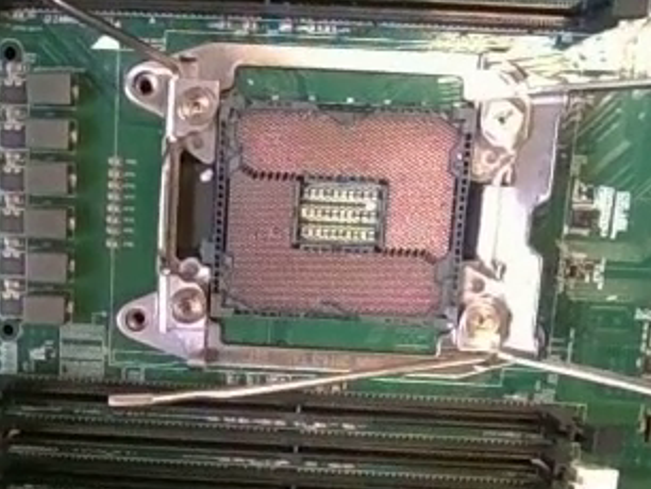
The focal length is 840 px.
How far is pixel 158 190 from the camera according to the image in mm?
200

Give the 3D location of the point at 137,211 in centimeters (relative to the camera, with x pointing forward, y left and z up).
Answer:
(20.0, 4.5, 0.8)

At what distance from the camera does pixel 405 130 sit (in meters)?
0.203

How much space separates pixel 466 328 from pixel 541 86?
0.057m

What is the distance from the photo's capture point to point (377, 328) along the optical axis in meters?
0.207

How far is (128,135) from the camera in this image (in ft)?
0.649

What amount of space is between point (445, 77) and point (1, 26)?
0.104 metres

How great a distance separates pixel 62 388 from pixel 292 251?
65mm

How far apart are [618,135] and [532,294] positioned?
0.043 metres

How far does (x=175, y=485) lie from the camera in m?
0.202

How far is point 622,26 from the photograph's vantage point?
0.681 feet

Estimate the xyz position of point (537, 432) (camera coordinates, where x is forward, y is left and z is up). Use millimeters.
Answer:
(211, -51, -46)

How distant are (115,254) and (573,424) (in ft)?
0.377

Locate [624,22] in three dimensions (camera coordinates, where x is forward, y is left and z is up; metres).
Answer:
(0.207, -0.066, 0.049)

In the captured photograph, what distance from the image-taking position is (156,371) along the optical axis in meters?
0.202

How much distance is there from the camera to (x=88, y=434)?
0.199 m

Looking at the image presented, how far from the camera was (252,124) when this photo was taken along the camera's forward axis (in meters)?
0.199
